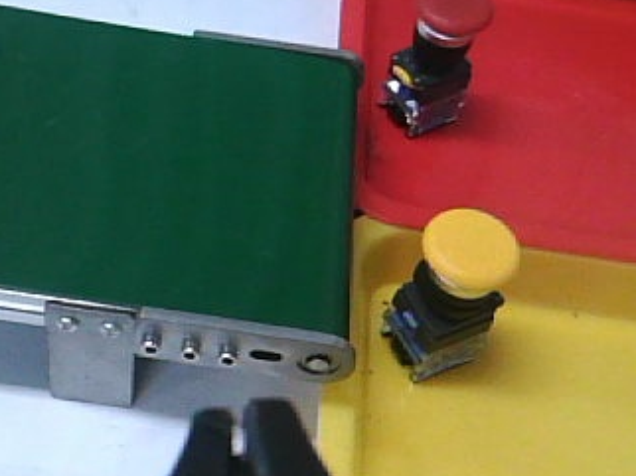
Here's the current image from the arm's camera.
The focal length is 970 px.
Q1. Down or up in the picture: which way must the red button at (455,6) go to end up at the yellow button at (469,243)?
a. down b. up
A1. a. down

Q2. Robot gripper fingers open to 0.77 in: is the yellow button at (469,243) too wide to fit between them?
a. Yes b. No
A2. a. Yes

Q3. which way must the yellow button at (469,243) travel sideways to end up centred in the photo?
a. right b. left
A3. b. left

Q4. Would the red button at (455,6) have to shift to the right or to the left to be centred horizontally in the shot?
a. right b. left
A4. b. left

